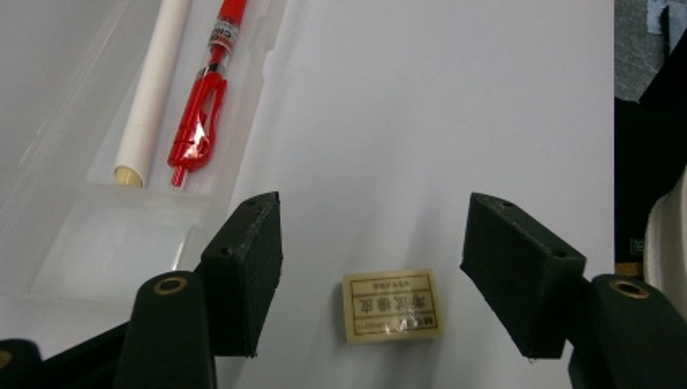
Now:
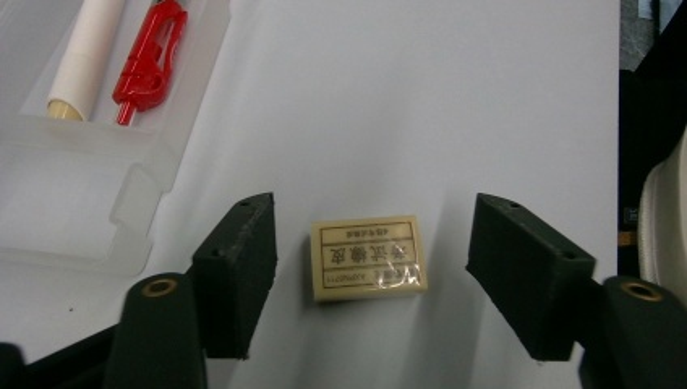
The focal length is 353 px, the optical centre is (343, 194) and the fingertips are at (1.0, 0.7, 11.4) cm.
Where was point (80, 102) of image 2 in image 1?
[140, 167]
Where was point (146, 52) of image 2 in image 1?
[194, 120]
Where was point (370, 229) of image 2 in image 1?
[393, 281]
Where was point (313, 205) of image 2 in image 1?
[342, 256]
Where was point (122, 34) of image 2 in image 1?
[171, 104]
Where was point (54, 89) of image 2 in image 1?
[119, 158]
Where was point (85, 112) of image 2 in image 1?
[144, 176]
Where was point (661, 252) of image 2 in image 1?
[666, 283]
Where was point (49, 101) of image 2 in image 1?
[115, 168]
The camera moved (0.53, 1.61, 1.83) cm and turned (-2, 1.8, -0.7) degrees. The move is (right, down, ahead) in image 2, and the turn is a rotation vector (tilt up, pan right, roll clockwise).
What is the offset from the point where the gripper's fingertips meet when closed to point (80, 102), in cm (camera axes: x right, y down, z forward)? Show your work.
Match in image 1: (140, 167)
Lens distortion: small
Corrected for the turn = (140, 167) rotated by (2, -1.8, 0.7) degrees = (125, 151)
Shift in y = 151 - 102 = 49 px
Pixels from centre = 151 - 194 = -43 px
Depth = (focal length · move down - pixels from centre · move ahead) / shift = (353 · 1.61 - (-43) · 1.83) / 49 = (568.33 - (-78.69)) / 49 = 647.02 / 49 = 13.2 cm
Right of the camera ≈ -10.0 cm
Down from the camera ≈ -3.5 cm
Offset = (right, down, depth) - fingertips = (-10.0, -3.5, 13.2) - (1.0, 0.7, 11.4) = (-11.0, -4.2, 1.8) cm
Between the fingers? no
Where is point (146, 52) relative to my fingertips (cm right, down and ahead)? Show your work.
Match in image 1: (194, 120)
Lens distortion: small
Corrected for the turn = (194, 120) rotated by (2, -1.8, 0.7) degrees = (180, 104)
Shift in y = 104 - 52 = 52 px
Pixels from centre = 104 - 194 = -90 px
Depth = (focal length · move down - pixels from centre · move ahead) / shift = (353 · 1.61 - (-90) · 1.83) / 52 = (568.33 - (-164.7)) / 52 = 733.03 / 52 = 14.1 cm
Right of the camera = (x - centre x) · depth / focal length = (146 - 343) · 14.1 / 353 = -7.9 cm
Down from the camera = (y - centre y) · depth / focal length = (52 - 194) · 14.1 / 353 = -5.7 cm
Offset = (right, down, depth) - fingertips = (-7.9, -5.7, 14.1) - (1.0, 0.7, 11.4) = (-8.9, -6.4, 2.7) cm
Between the fingers? no
